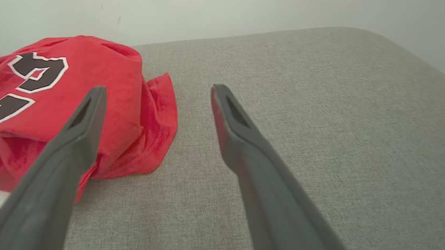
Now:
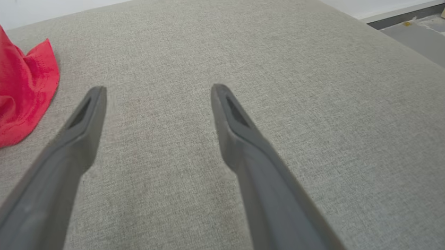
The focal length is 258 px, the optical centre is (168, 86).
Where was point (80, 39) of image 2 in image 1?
[191, 75]
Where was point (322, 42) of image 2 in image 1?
out of view
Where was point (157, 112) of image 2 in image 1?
hidden
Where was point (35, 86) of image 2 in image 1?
[160, 119]
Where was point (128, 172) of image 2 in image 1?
hidden
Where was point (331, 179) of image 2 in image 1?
out of view
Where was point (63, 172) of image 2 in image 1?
on the gripper
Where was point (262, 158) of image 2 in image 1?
on the gripper
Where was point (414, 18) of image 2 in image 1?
out of view
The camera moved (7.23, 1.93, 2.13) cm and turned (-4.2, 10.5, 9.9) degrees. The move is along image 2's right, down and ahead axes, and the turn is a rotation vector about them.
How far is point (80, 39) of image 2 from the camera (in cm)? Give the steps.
Same point in image 1: (191, 75)
Lens distortion: small
Corrected for the turn = (191, 75) rotated by (4.2, -10.5, -9.9) degrees = (140, 56)
Disparity in x = 140 − 80 = 60 px
Pixels from centre = 140 − 168 = -28 px
Depth = (focal length × move right − pixels from centre × move ahead) / disparity = (258 × 7.23 − (-28) × 2.13) / 60 = (1865.34 − (-59.64)) / 60 = 1924.98 / 60 = 32.1 cm
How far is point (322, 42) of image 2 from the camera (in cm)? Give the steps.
Same point in image 1: out of view, so can't triangulate
Estimated depth ≈ 26.6 cm
